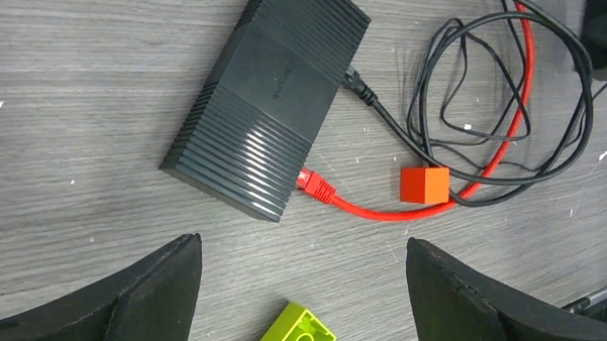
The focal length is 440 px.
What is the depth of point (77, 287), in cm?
21.4
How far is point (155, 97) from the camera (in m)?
0.229
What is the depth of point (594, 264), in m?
0.481
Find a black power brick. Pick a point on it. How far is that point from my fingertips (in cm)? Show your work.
Where the fingertips would meet: pixel (302, 241), depth ≈ 14.9 cm
Black power brick: pixel (239, 148), depth ≈ 22.7 cm
Ahead = object depth - fingertip depth = 22.7 - 14.9 = 7.8 cm
Right of the fingertips ≈ -3.4 cm
Down from the fingertips ≈ -3.9 cm
Straight-line distance = √(ahead² + right² + down²) = √(7.8² + (-3.4)² + (-3.9)²) = 9.4 cm
